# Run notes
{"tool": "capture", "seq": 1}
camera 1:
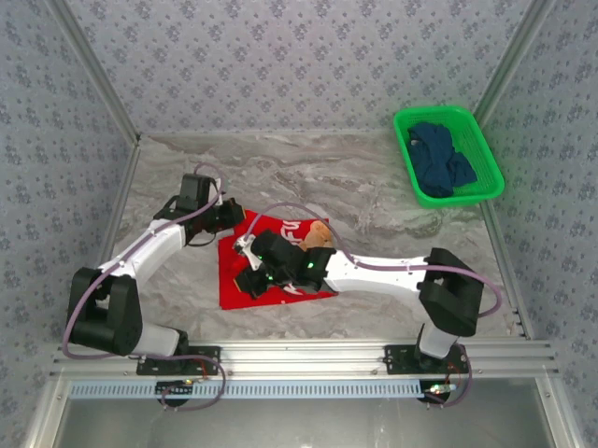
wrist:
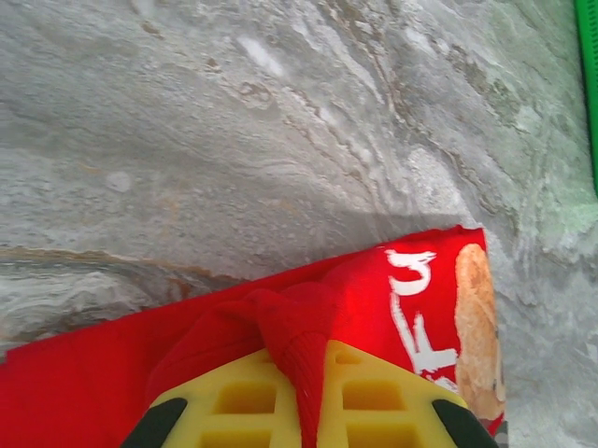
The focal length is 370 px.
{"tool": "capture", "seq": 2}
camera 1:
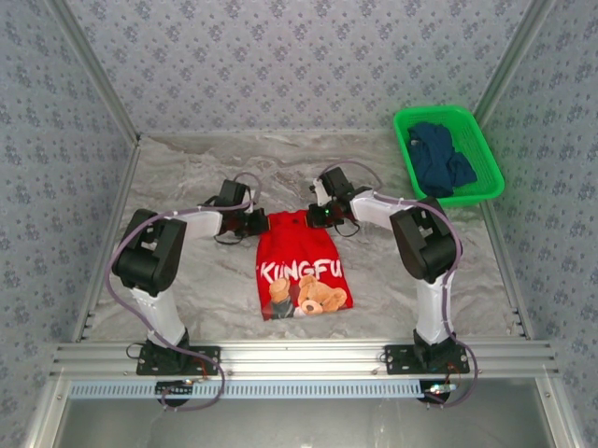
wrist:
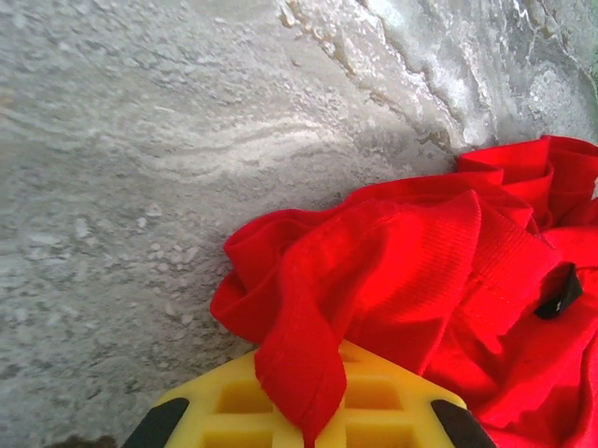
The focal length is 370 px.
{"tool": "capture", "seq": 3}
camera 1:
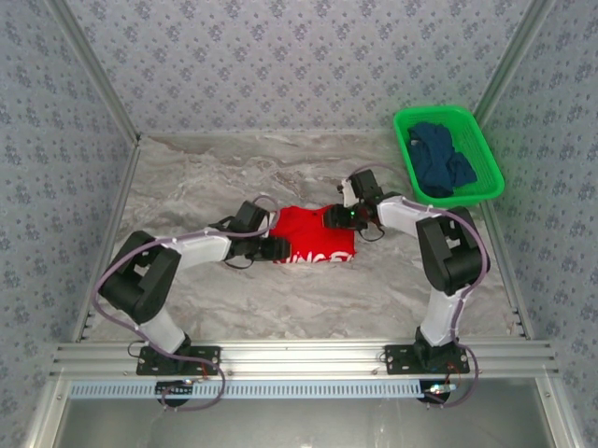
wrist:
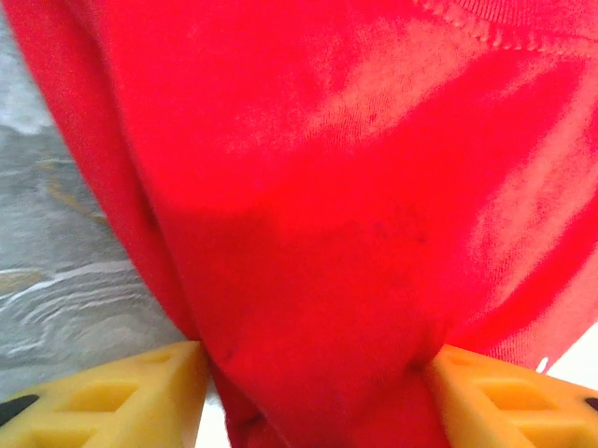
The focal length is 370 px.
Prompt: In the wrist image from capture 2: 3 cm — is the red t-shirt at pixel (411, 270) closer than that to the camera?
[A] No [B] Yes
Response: A

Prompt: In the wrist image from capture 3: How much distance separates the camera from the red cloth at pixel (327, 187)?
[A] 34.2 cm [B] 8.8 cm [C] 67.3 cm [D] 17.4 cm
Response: B

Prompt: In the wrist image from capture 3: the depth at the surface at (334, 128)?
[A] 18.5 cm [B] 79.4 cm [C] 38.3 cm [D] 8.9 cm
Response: D

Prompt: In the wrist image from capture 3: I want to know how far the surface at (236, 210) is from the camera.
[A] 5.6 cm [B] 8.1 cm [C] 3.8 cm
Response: B

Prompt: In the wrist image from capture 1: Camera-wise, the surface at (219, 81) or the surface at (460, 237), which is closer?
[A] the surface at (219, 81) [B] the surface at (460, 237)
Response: A

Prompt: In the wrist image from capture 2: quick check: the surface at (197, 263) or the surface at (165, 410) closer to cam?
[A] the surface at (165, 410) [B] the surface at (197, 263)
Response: A

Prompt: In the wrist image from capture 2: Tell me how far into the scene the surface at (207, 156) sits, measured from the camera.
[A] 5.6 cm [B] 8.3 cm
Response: B

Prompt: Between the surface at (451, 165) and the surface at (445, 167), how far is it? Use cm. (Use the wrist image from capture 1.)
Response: 0.8 cm

